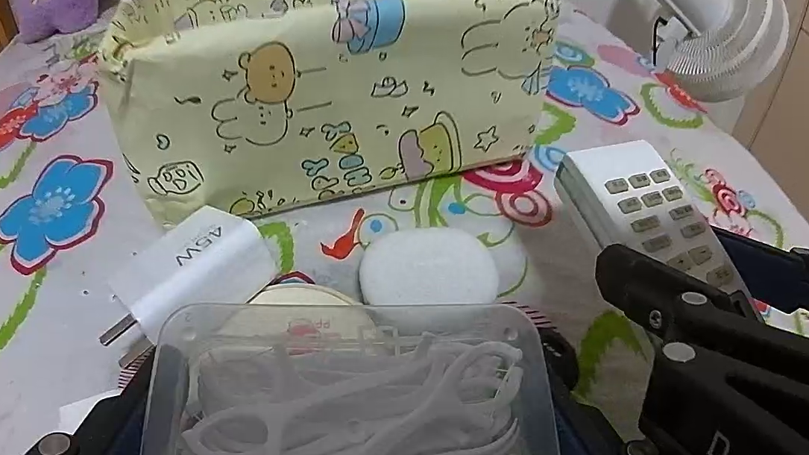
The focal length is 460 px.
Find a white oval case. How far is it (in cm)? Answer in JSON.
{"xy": [426, 274], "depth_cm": 17.2}
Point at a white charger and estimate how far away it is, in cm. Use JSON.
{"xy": [192, 268], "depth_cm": 16.2}
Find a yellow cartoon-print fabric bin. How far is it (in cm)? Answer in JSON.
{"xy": [332, 79], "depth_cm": 17.0}
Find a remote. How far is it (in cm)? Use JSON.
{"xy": [648, 215], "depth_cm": 12.9}
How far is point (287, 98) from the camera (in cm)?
17.1
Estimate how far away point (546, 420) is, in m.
0.088
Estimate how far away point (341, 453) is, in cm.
8.8
